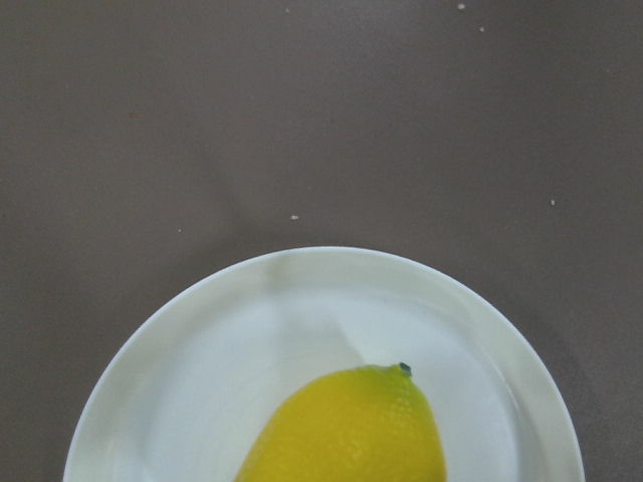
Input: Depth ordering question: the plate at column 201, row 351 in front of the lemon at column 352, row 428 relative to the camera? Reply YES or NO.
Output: NO
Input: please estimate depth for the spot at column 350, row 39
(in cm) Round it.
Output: about 20 cm
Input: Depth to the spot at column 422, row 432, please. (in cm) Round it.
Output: about 17 cm
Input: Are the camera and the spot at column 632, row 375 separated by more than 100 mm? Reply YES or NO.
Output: YES
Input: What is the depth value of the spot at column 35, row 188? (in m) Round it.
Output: about 0.19 m
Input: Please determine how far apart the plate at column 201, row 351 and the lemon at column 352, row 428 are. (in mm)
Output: about 65 mm
